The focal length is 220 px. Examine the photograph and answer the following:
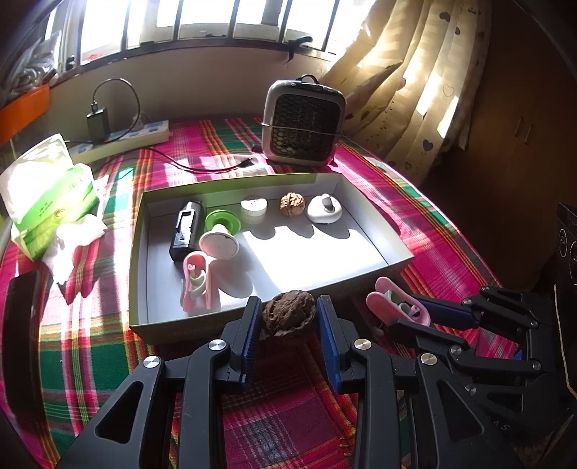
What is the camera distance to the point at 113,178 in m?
0.251

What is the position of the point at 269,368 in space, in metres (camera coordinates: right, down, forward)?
(-0.014, 0.087, 0.140)

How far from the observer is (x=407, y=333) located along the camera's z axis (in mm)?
117

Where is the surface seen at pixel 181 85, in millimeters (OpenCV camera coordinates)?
(-265, -399, 398)

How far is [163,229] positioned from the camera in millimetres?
201

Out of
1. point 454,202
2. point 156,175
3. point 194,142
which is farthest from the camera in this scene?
point 454,202

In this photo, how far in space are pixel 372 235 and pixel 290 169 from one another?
0.162 meters

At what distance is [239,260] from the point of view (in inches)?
7.73

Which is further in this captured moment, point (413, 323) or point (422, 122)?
point (422, 122)

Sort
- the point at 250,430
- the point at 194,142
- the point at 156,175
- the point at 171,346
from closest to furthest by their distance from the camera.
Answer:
the point at 250,430, the point at 171,346, the point at 156,175, the point at 194,142

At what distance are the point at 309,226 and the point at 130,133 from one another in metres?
0.390

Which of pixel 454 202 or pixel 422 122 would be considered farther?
pixel 454 202

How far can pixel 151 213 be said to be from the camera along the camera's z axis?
0.201 metres

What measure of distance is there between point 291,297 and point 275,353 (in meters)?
0.067

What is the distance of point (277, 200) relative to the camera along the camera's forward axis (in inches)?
10.36

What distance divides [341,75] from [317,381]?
0.672 metres

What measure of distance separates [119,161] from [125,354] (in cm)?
32.9

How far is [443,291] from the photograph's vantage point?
0.216 metres

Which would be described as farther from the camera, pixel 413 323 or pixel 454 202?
pixel 454 202

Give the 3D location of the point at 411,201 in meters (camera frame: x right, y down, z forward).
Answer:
(0.216, -0.079, 0.344)

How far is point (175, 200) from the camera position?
0.207 meters

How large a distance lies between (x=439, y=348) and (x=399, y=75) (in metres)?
0.699

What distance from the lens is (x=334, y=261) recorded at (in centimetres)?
21.6
